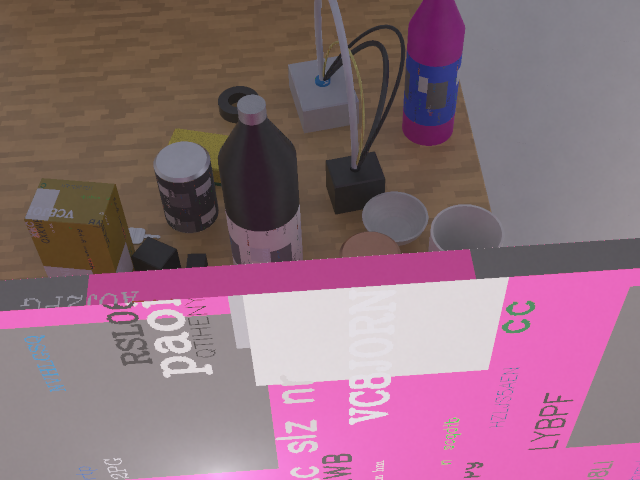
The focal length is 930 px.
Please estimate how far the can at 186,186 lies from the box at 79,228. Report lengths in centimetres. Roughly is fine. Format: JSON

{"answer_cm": 16}

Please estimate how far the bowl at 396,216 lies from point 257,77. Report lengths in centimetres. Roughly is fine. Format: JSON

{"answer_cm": 36}

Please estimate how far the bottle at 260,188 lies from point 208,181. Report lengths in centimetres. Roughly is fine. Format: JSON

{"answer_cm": 22}

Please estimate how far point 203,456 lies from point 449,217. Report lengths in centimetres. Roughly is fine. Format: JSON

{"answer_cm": 62}

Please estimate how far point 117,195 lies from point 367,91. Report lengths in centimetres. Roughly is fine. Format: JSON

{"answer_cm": 48}

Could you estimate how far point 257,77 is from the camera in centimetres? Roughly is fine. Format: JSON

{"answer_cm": 146}

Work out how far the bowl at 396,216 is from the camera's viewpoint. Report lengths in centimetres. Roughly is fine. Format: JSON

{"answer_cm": 127}

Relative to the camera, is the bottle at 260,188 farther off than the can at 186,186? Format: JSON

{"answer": false}

